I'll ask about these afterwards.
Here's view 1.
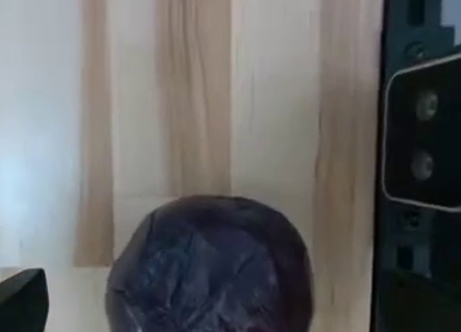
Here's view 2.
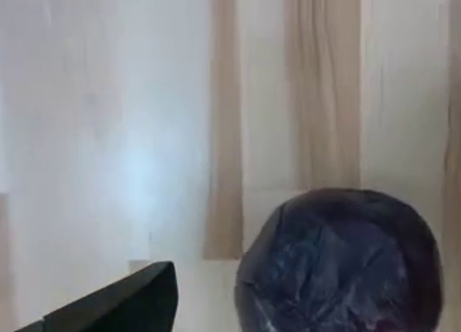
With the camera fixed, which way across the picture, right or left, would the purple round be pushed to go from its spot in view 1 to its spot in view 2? Right
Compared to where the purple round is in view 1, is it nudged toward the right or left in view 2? Right
